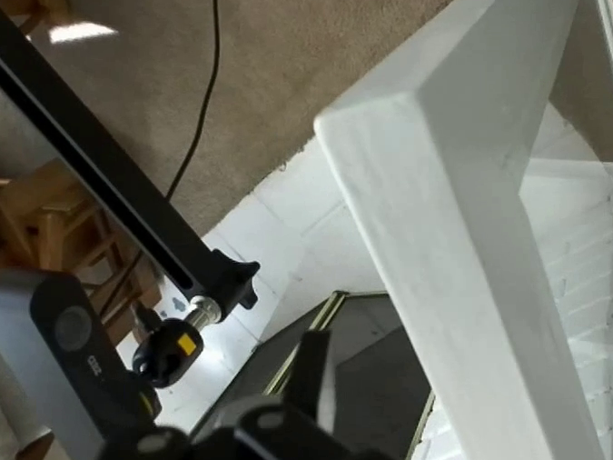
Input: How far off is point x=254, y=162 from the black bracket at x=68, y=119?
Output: 1.2 m
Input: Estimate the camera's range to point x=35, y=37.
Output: 1.7 m
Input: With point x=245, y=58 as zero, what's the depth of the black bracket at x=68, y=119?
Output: -1.1 m
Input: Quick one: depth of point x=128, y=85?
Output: 1.6 m
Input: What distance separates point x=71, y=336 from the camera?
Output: 0.3 m
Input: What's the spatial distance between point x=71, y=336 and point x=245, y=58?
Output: 1.2 m
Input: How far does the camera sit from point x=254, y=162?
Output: 1.6 m
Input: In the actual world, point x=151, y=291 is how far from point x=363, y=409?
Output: 0.7 m
